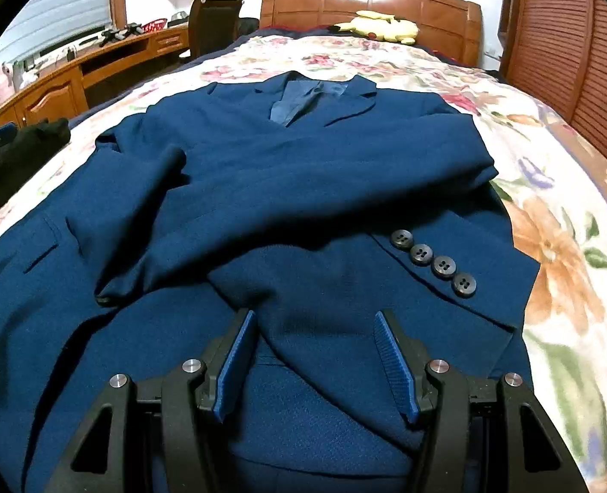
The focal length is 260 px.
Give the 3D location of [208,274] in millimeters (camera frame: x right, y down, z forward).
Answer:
(-50, 15, 134)

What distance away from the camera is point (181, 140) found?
0.735ft

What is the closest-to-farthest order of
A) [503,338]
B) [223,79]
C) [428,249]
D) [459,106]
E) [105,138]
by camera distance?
[503,338] < [428,249] < [105,138] < [459,106] < [223,79]

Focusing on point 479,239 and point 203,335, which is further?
point 479,239

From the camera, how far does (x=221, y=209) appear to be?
14.1 cm

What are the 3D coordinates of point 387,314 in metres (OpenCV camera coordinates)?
(0.035, 0.028, 0.104)

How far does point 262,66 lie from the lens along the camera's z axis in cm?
61.9

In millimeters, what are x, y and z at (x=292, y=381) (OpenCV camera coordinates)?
(-5, 56, 101)

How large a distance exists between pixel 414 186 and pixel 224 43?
1524mm

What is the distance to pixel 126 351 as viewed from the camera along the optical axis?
105mm

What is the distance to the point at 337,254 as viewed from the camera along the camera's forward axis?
5.51 inches

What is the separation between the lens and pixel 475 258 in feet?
0.44

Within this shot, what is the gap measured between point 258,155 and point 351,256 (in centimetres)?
11.5

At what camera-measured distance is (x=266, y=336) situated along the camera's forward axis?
0.11 meters

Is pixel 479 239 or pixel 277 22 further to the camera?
pixel 277 22

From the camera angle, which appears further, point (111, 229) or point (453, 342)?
point (111, 229)

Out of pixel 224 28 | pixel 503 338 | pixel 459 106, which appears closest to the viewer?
pixel 503 338

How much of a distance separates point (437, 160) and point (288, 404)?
16.3cm

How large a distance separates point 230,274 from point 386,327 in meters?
0.08

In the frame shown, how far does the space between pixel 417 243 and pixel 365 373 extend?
8.3cm

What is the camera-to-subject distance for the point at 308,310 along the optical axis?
0.12m

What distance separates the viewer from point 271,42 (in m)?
1.08
